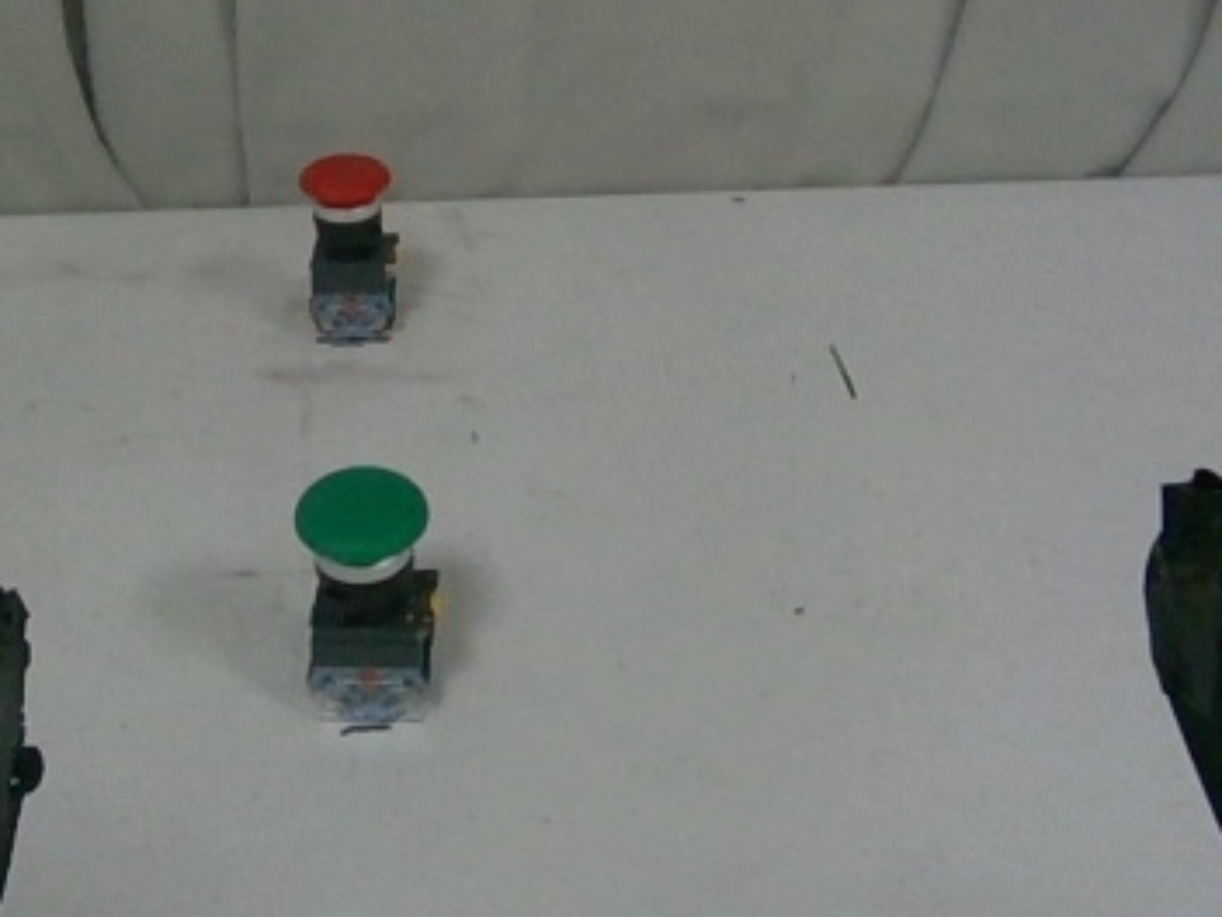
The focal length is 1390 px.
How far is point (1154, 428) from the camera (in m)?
0.537
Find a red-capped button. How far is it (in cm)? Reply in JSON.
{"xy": [341, 178], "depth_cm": 58.0}
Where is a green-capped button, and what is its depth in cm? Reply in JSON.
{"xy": [359, 515], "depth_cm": 39.2}
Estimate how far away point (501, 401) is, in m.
0.567
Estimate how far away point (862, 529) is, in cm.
49.2
